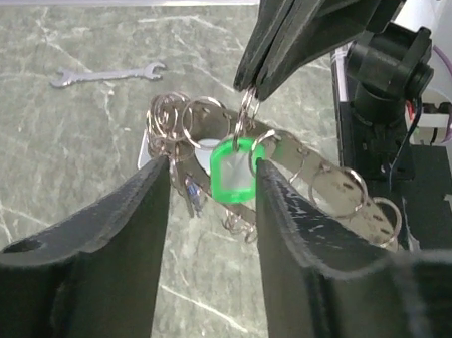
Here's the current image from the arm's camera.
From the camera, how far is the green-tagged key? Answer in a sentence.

The distance between the camera and the green-tagged key comes out to 17.0 cm.

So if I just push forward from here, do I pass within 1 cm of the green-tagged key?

No

